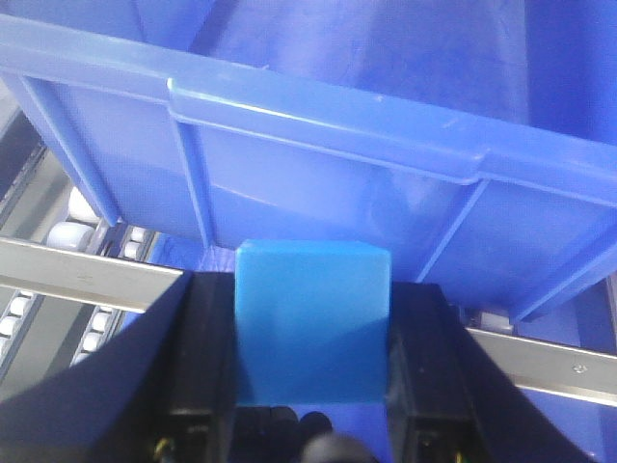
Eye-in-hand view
The true width of the blue block at (313, 298) is 3.2 centimetres.
The depth of the large blue bin at (438, 132) is 17.5 centimetres.
The image puts the blue block at (313, 298) at a depth of 10.1 centimetres.
